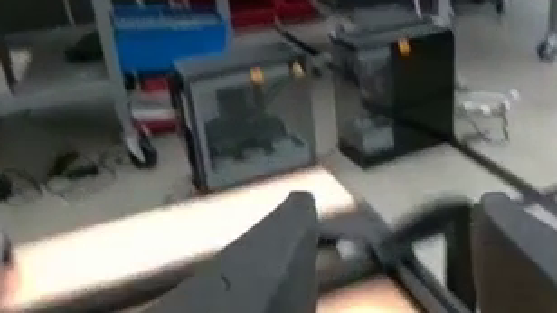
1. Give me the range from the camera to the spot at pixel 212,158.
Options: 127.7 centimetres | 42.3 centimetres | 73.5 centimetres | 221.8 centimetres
221.8 centimetres
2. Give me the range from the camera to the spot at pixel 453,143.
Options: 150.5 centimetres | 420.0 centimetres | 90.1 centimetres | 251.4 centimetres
251.4 centimetres
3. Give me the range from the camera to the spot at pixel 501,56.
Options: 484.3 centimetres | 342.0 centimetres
342.0 centimetres
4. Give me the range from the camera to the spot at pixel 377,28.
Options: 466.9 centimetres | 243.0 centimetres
243.0 centimetres
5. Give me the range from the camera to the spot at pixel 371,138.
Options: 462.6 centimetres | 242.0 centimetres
242.0 centimetres
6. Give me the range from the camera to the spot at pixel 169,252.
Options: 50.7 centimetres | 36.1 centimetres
50.7 centimetres
